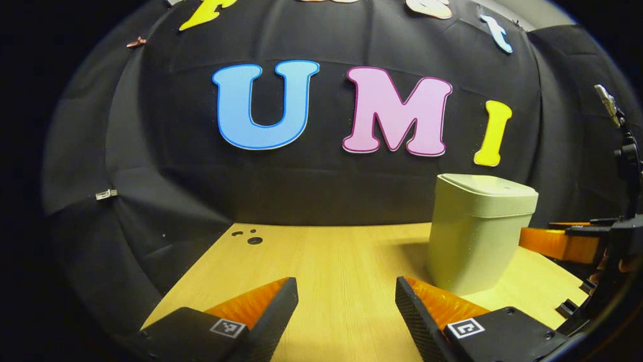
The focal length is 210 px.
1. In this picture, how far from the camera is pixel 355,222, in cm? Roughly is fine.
73 cm
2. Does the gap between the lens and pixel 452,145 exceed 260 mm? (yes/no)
yes
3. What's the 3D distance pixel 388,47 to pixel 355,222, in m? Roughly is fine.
0.70 m
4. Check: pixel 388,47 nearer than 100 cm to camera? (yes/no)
yes
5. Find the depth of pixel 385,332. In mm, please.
275 mm
